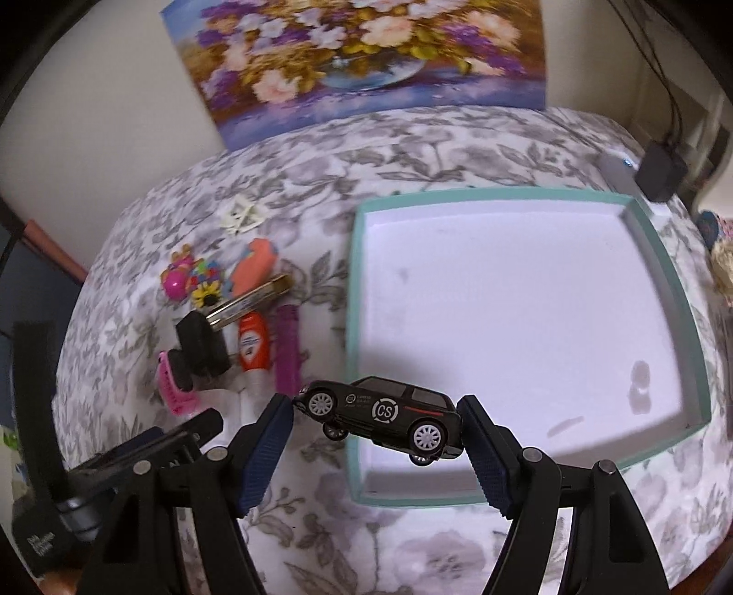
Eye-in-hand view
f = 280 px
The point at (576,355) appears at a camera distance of 16.6 centimetres.
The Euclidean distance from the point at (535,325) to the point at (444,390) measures 8.4 centimetres.
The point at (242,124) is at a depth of 38.8 centimetres.
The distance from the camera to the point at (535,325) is 18.3 centimetres.
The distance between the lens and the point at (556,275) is 19.4 centimetres.
